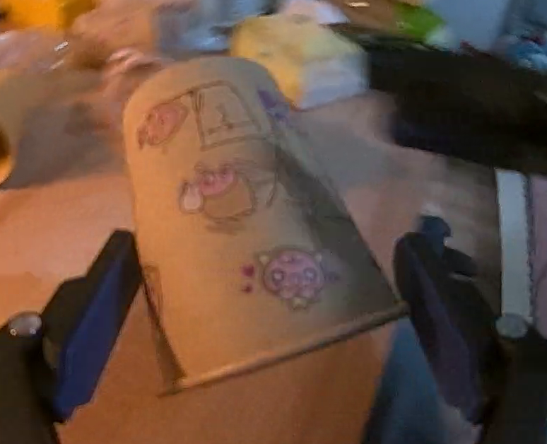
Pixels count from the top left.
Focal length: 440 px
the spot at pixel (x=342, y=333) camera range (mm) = 84
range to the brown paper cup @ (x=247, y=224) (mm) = 94
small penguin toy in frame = N.
